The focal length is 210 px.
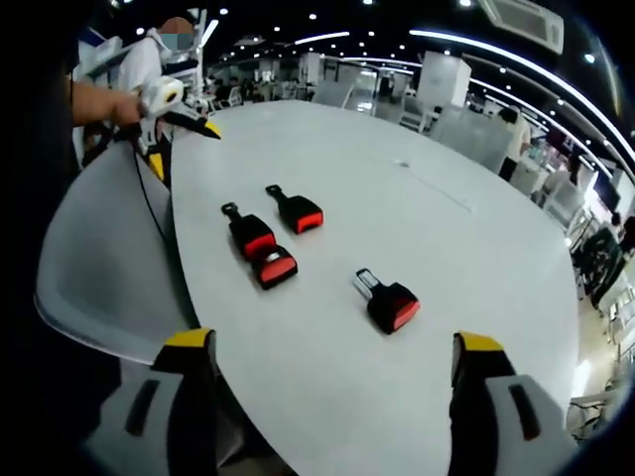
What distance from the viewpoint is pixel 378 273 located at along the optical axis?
0.282m

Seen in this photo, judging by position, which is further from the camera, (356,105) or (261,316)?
(356,105)

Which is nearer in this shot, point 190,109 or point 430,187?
point 190,109

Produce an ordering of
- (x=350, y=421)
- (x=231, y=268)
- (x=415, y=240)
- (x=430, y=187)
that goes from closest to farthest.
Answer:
(x=350, y=421) < (x=231, y=268) < (x=415, y=240) < (x=430, y=187)

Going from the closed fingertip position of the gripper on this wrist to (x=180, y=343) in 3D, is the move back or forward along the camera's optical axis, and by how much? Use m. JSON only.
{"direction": "back", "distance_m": 0.047}

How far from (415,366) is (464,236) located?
298mm

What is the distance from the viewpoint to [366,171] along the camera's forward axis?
518 mm

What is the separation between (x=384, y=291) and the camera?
0.238m

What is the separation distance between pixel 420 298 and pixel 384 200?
23.1 centimetres

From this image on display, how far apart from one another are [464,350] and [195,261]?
1.055 ft

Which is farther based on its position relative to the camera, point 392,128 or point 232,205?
point 392,128

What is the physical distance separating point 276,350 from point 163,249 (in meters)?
0.264

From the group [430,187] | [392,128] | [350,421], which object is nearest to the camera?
[350,421]

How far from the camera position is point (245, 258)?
0.879 ft

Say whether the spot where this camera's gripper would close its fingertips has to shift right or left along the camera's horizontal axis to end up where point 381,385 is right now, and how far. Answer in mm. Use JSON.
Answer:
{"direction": "right", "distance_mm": 55}

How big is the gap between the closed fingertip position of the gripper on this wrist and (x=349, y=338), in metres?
0.101

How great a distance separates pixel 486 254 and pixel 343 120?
976 millimetres

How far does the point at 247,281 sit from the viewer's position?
25.6 cm

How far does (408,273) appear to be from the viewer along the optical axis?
28.6cm

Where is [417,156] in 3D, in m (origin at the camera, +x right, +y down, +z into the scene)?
(0.349, -0.328, 0.687)

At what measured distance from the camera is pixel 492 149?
0.755 metres

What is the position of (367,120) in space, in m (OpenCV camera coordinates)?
(0.260, -0.739, 1.091)

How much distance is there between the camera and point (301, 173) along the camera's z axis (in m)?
0.479

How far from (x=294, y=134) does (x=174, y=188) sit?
493 mm

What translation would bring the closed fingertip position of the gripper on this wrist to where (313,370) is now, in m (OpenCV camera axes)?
(-0.015, 0.067, 0.059)

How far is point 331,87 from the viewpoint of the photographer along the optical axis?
4.990ft

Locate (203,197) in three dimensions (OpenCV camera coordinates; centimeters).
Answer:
(-25.3, -9.6, 38.3)
